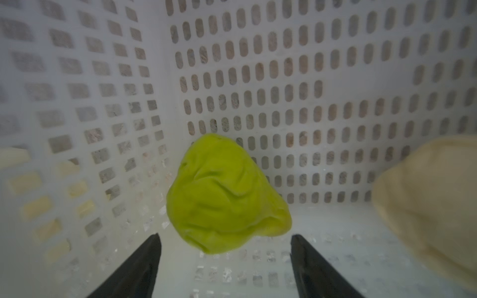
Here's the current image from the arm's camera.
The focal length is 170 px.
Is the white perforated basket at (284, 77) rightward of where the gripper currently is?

yes

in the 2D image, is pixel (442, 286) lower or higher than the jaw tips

lower

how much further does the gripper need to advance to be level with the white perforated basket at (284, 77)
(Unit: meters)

0.060 m

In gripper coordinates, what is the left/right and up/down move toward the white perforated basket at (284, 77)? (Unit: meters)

right 0.037 m, then up 0.078 m

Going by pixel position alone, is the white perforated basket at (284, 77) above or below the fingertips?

above

